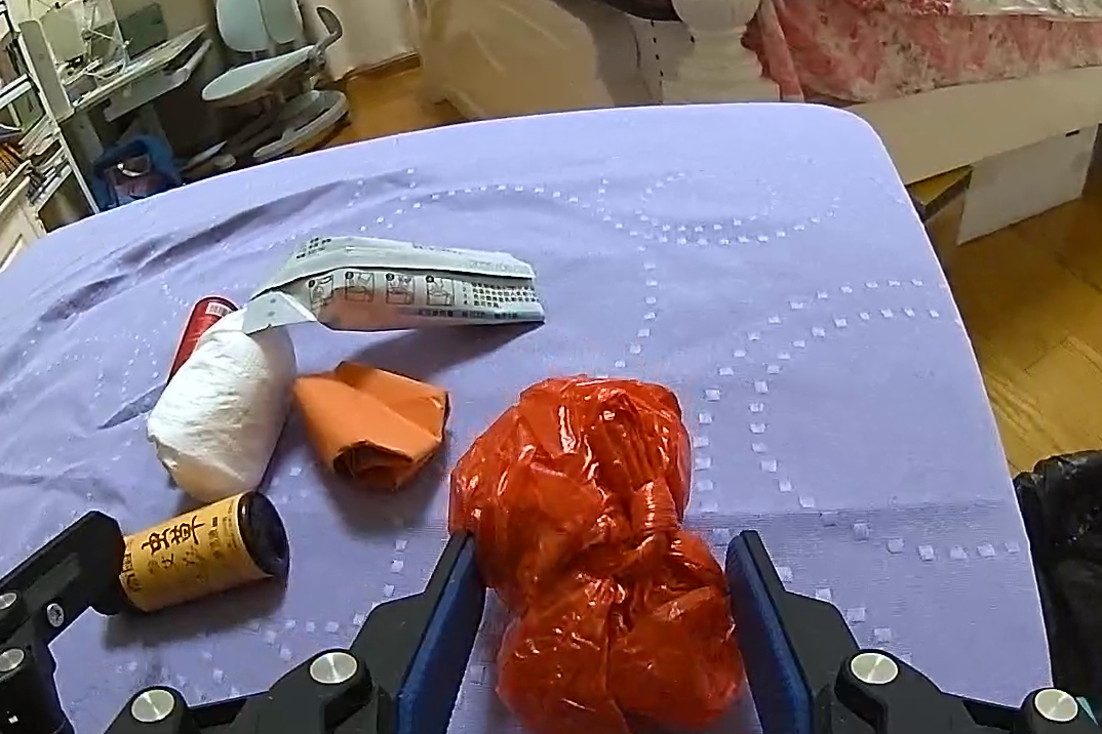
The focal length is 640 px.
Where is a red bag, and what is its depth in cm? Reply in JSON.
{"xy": [596, 531], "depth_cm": 10.5}
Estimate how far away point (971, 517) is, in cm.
13.3
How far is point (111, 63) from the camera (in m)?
1.62
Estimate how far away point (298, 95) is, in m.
2.14
